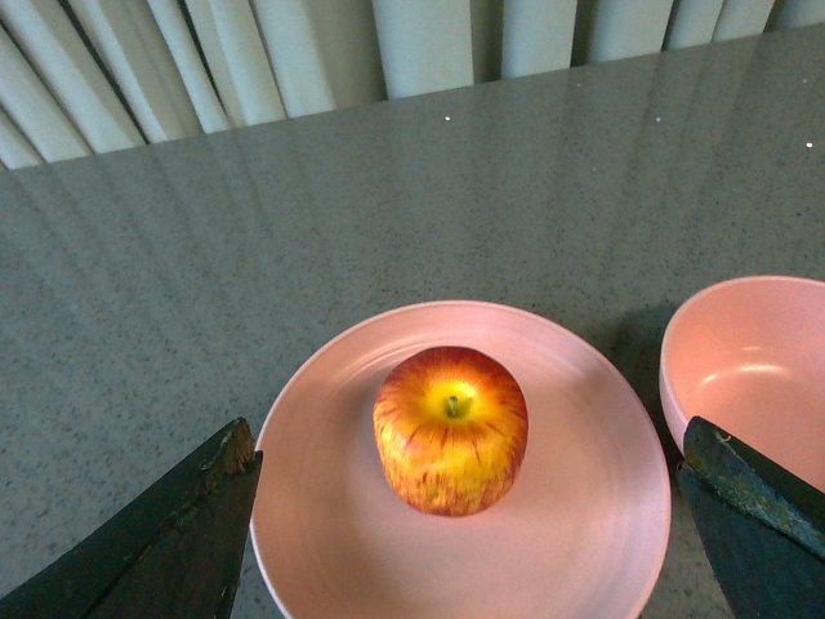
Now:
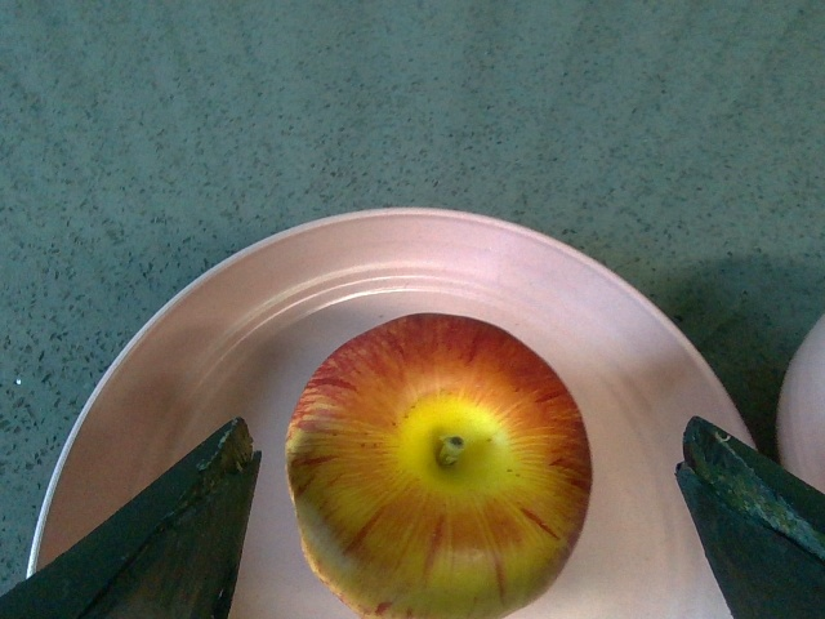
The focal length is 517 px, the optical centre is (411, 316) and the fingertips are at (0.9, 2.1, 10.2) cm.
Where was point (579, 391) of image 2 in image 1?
[548, 397]
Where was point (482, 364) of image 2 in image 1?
[464, 363]
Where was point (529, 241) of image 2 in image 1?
[504, 312]
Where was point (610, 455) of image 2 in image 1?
[570, 433]
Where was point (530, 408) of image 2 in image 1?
[488, 380]
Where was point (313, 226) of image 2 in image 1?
[375, 319]
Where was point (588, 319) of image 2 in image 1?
[546, 354]
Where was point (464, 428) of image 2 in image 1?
[458, 394]
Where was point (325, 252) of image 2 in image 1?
[382, 334]
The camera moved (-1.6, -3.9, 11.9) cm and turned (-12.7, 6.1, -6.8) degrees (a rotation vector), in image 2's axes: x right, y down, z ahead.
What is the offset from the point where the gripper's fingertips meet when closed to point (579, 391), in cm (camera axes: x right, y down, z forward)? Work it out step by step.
Match in image 1: (548, 397)
Lens distortion: small
Without the rotation = (548, 397) rotated by (12.7, -6.1, 6.8) degrees = (486, 293)
Disparity in y = 293 - 391 = -98 px
Pixels from centre = 293 - 316 = -23 px
Depth = (focal length * move down - pixels from centre * move ahead) / disparity = (517 * (-3.9) - (-23) * 11.9) / (-98) = (-2016.3 - (-273.7)) / (-98) = -1742.6 / (-98) = 17.8 cm
Right of the camera = (x - centre x) * depth / focal length = (579 - 411) * 17.8 / 517 = 5.8 cm
Down from the camera = (y - centre y) * depth / focal length = (391 - 316) * 17.8 / 517 = 2.6 cm
Offset = (right, down, depth) - fingertips = (5.8, 2.6, 17.8) - (0.9, 2.1, 10.2) = (4.9, 0.5, 7.6) cm
Between the fingers? no
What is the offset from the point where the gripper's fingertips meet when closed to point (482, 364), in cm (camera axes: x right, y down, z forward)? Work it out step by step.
Match in image 1: (464, 363)
Lens distortion: small
Without the rotation = (464, 363) rotated by (12.7, -6.1, 6.8) degrees = (410, 251)
Disparity in y = 251 - 364 = -113 px
Pixels from centre = 251 - 316 = -65 px
Depth = (focal length * move down - pixels from centre * move ahead) / disparity = (517 * (-3.9) - (-65) * 11.9) / (-113) = (-2016.3 - (-773.5)) / (-113) = -1242.8 / (-113) = 11.0 cm
Right of the camera = (x - centre x) * depth / focal length = (482 - 411) * 11.0 / 517 = 1.5 cm
Down from the camera = (y - centre y) * depth / focal length = (364 - 316) * 11.0 / 517 = 1.0 cm
Offset = (right, down, depth) - fingertips = (1.5, 1.0, 11.0) - (0.9, 2.1, 10.2) = (0.6, -1.1, 0.8) cm
Between the fingers? maybe
